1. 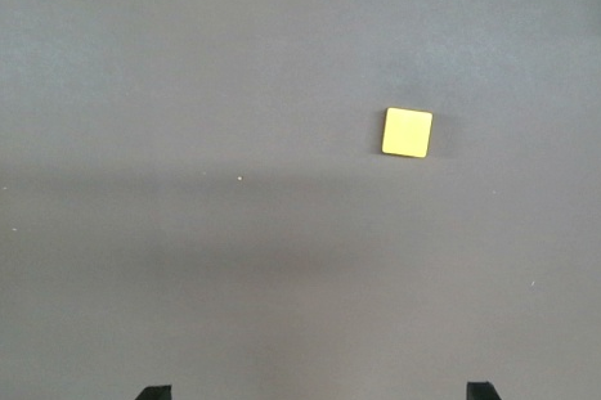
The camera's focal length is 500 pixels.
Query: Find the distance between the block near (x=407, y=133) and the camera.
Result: 55.9 centimetres
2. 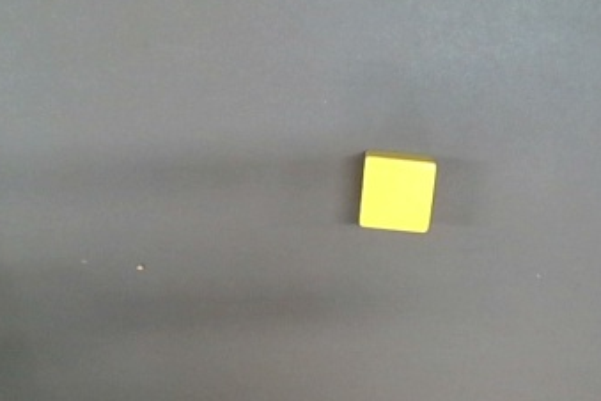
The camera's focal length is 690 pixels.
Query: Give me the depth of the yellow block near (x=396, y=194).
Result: 48.2 centimetres
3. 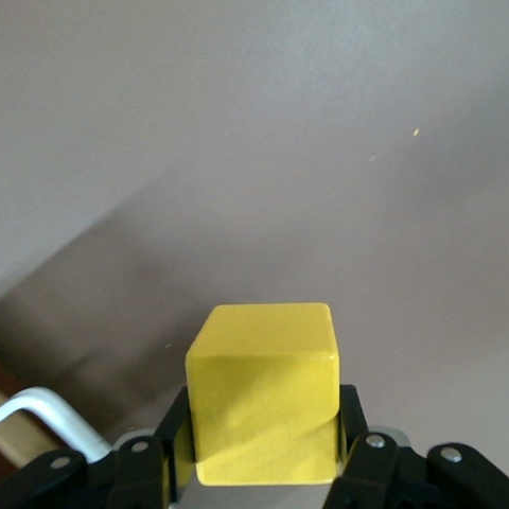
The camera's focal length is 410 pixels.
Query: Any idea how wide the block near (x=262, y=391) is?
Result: 5.0 centimetres
